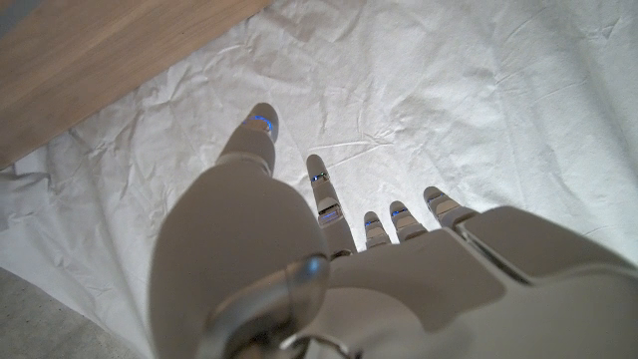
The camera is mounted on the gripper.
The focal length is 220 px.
| distance from camera to the spot at <127, 130> | 543 millimeters |
| Distance (the spot at <77, 96>, the spot at <71, 145>) | 223 millimeters |
| distance from camera to the spot at <77, 96> | 446 millimeters |
